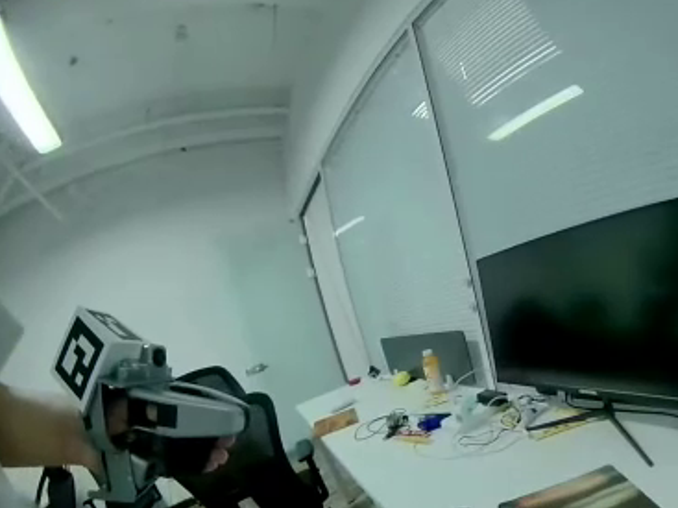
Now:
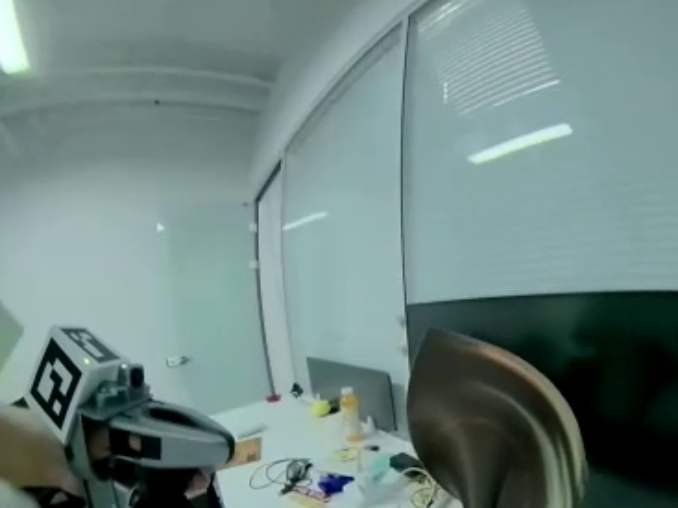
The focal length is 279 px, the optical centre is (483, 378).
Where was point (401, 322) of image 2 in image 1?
[468, 283]
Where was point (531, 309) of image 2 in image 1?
[580, 232]
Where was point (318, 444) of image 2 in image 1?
[409, 400]
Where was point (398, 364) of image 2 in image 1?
[470, 321]
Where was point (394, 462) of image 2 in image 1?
[481, 397]
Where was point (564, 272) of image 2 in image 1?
[600, 206]
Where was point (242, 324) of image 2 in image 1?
[310, 327]
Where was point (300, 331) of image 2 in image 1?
[368, 319]
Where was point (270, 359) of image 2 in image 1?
[341, 353]
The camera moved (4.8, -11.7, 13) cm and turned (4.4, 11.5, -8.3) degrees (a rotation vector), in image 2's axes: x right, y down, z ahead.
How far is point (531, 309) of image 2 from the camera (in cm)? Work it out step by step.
In image 1: (580, 232)
Lens distortion: too large to triangulate
Estimated depth ≈ 41.7 cm
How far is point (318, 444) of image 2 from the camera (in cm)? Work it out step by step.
In image 1: (409, 400)
Lens distortion: too large to triangulate
Estimated depth ≈ 94.6 cm
